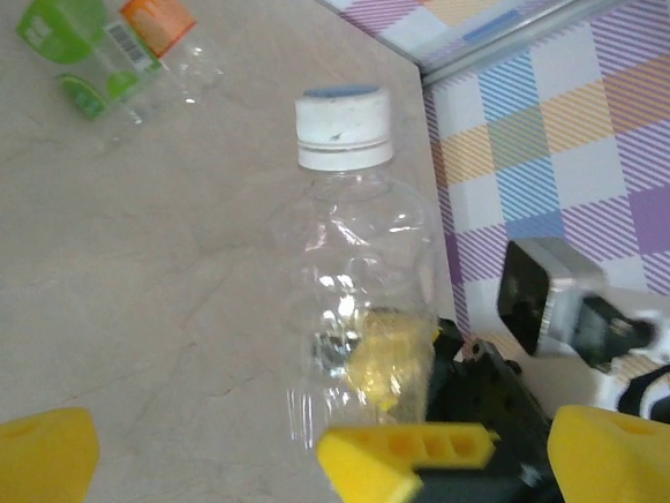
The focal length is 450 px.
Q1. Is the orange-labelled bottle at column 156, row 16 less than 0.6 metres away from where the picture was taken?
Options: No | Yes
A1. Yes

Q2. Is the spot at column 653, row 290 less than 0.26 metres away from where the picture was taken?
Options: Yes | No
A2. No

Q3. Is the green-labelled bottle at column 66, row 39 less than 0.55 metres away from where the picture was taken?
Options: No | Yes
A3. Yes

